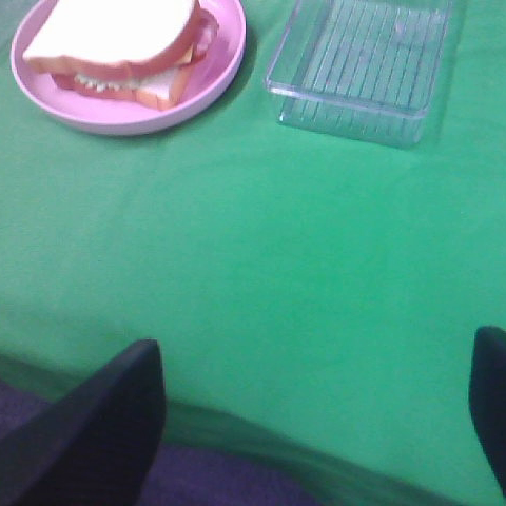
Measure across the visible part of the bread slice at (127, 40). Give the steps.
Real size ≈ 13.1 cm
Opposite edges: (33, 40), (193, 40)
Apparent size = 193 − 33 = 160 px
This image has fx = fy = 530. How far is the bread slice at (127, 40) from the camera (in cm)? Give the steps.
Depth = focal length × real size ÷ apparent size = 530 × 13.1 ÷ 160 = 43.4 cm
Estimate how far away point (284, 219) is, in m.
0.41
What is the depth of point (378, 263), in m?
0.38
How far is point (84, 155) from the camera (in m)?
0.44
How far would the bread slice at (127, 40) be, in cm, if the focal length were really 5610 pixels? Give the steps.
Depth = focal length × real size ÷ apparent size = 5610 × 13.1 ÷ 160 = 459.3 cm
